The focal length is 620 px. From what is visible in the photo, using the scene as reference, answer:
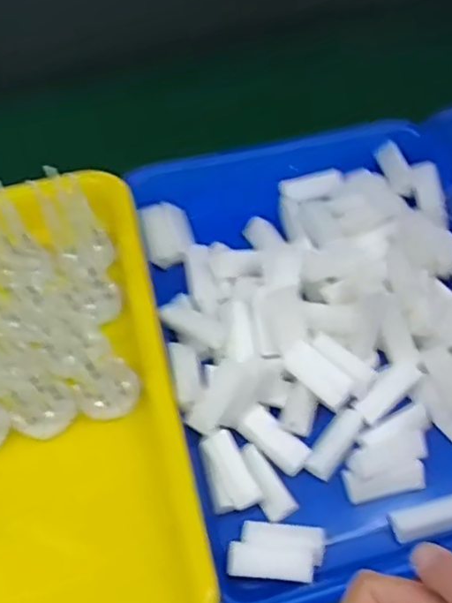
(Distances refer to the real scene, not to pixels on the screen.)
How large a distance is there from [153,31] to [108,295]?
1.348 meters

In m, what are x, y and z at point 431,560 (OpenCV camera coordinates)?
(0.080, 0.101, 0.225)

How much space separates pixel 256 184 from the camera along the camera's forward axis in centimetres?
49.9

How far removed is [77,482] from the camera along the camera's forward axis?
1.211 feet

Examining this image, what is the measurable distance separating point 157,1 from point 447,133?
1275 mm

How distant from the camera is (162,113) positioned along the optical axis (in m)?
1.687

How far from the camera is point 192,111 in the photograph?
166.5 cm

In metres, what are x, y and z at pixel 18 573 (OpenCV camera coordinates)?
(-0.118, 0.154, 0.349)

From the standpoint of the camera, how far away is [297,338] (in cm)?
40.0

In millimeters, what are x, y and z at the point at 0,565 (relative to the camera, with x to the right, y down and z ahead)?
(-128, 151, 354)

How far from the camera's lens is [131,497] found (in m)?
0.352

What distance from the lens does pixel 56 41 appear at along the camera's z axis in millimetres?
1685

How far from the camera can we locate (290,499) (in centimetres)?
35.4

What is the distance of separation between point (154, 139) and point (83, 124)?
7.47 inches

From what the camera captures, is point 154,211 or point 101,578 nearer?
point 101,578

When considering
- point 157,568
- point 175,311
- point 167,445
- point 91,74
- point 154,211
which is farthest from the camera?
point 91,74

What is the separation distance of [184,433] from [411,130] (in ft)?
0.990

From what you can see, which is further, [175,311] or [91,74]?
[91,74]

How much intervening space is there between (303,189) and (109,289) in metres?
0.170

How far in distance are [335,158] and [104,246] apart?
0.631 feet

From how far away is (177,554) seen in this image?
0.326 metres

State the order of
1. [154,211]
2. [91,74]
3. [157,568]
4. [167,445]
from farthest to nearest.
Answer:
[91,74], [154,211], [167,445], [157,568]

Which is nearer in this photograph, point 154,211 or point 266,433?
point 266,433
